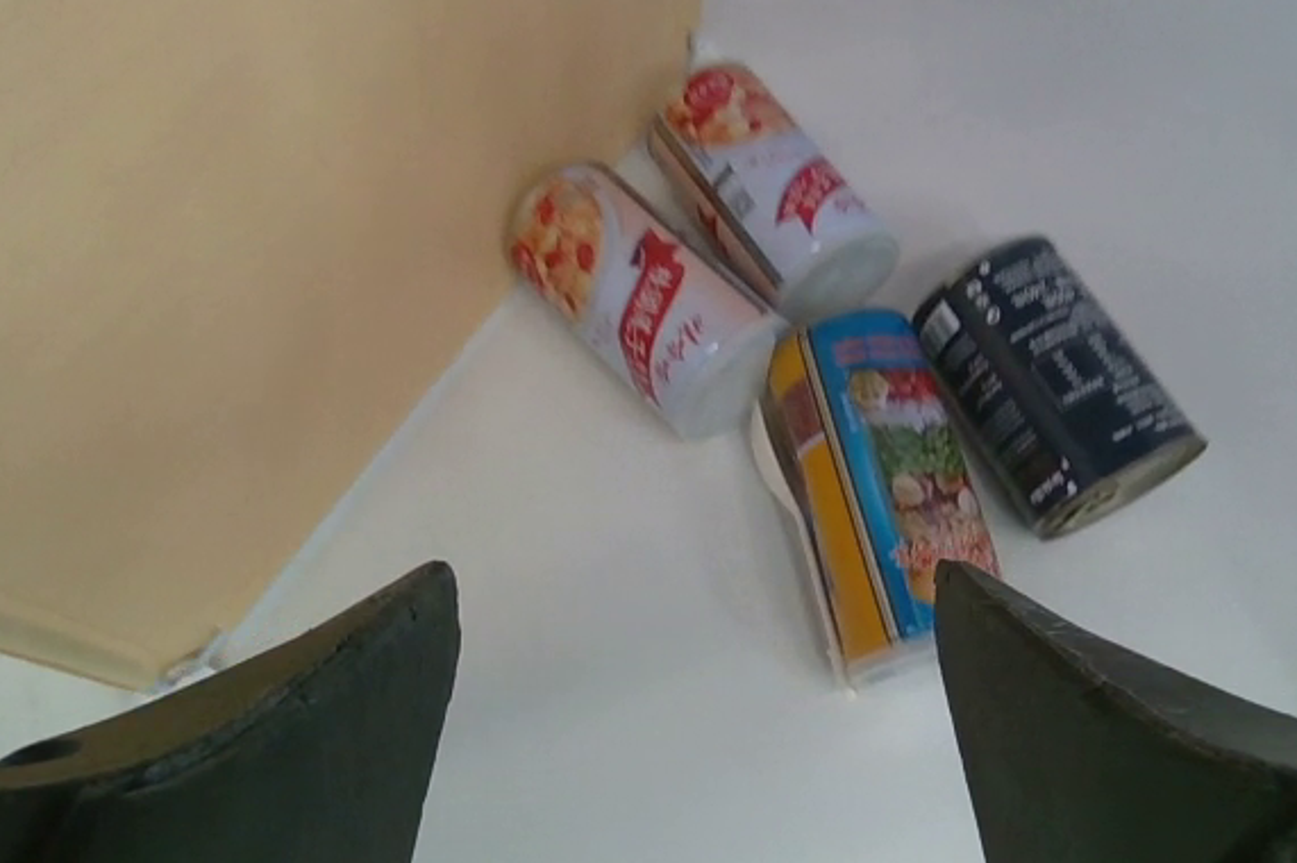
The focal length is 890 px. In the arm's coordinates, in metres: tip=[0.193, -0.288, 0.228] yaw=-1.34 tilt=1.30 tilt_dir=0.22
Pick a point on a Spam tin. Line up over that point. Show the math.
Spam tin: pixel (852, 441)
Spot straight below the gripper: (681, 754)
Error right in the picture ≈ 0.064 m
Error up in the picture ≈ 0.105 m
Picture right, in the arm's axes = (cos(yaw), sin(yaw)) = (cos(-1.34), sin(-1.34)) = (0.229, -0.973)
Picture up, in the arm's axes = (-sin(yaw), cos(yaw)) = (0.973, 0.229)
Move = error right × picture right + error up × picture up = 0.064 × (0.229, -0.973) + 0.105 × (0.973, 0.229) = (0.117, -0.038) m
Goal = tip + move = (0.193, -0.288) + (0.117, -0.038) = (0.310, -0.326) m
Length of the move = √(0.117² + (-0.038)²) = 0.123 m
Lined up to begin with (within 0.02 m)? 0.123 ≥ 0.02, so no
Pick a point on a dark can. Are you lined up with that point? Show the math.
Dark can: pixel (1066, 409)
Spot straight below the gripper: (681, 754)
Error right in the picture ≈ 0.145 m
Error up in the picture ≈ 0.116 m
Picture right, in the arm's axes = (cos(yaw), sin(yaw)) = (cos(-1.34), sin(-1.34)) = (0.229, -0.973)
Picture up, in the arm's axes = (-sin(yaw), cos(yaw)) = (0.973, 0.229)
Move = error right × picture right + error up × picture up = 0.145 × (0.229, -0.973) + 0.116 × (0.973, 0.229) = (0.146, -0.115) m
Goal = tip + move = (0.193, -0.288) + (0.146, -0.115) = (0.339, -0.403) m
Length of the move = √(0.146² + (-0.115)²) = 0.186 m
Lined up (within 0.02 m)? 0.186 ≥ 0.02, so no
